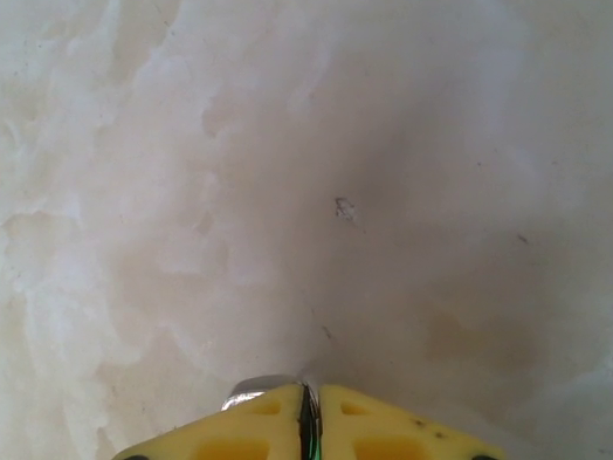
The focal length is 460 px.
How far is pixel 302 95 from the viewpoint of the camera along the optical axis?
0.315ft

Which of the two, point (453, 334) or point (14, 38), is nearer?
point (453, 334)

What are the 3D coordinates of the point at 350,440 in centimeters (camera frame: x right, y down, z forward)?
(0.7, 3.1, 6.8)

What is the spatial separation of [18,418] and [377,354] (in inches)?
4.45

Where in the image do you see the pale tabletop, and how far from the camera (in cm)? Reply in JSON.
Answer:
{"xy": [171, 182], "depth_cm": 10.9}

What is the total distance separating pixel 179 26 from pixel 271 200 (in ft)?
0.15

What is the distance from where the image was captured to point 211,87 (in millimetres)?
103

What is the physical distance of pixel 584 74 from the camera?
7.8 centimetres

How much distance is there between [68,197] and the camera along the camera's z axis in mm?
121

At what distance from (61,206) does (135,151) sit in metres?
0.03

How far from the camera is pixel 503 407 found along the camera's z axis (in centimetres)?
8.7

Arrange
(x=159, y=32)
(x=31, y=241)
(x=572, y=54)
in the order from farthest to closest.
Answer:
(x=31, y=241) > (x=159, y=32) > (x=572, y=54)

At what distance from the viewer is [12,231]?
5.11 inches

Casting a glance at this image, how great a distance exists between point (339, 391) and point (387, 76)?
2.39 inches

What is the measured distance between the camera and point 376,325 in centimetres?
9.5

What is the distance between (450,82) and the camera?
0.09m

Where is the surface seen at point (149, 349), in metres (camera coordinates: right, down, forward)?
(-0.040, 0.030, 0.116)

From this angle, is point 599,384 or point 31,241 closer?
point 599,384
